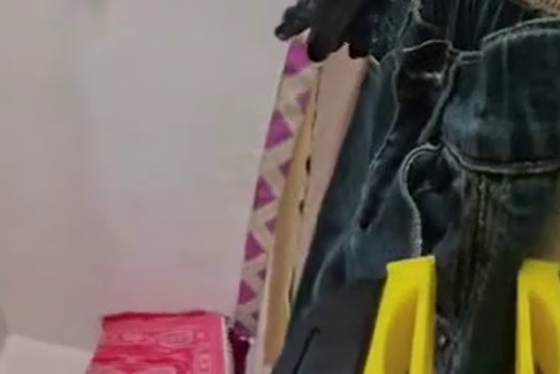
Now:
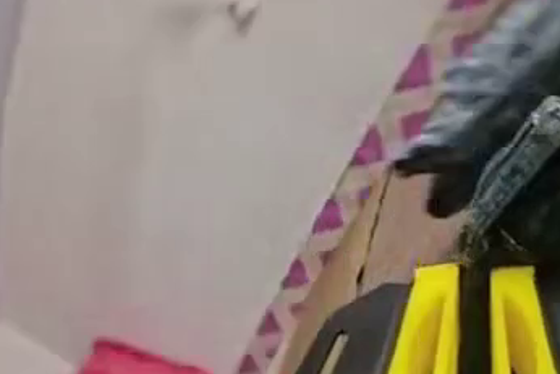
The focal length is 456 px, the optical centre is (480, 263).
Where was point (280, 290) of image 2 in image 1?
[253, 213]
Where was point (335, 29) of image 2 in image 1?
out of view
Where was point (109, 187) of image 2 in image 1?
[71, 169]
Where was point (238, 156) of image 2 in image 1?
[181, 100]
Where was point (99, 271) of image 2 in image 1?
[85, 249]
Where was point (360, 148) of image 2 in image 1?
[288, 55]
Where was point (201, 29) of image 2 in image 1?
out of view
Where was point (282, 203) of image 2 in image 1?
[233, 129]
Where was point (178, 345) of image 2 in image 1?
[176, 290]
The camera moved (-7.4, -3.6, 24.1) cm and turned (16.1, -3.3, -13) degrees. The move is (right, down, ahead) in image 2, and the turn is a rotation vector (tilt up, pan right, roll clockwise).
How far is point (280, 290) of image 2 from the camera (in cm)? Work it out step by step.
In image 1: (253, 213)
Lens distortion: too large to triangulate
Depth ~ 262.9 cm
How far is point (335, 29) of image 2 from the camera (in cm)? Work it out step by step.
In image 1: out of view, so can't triangulate
Depth ~ 192.4 cm
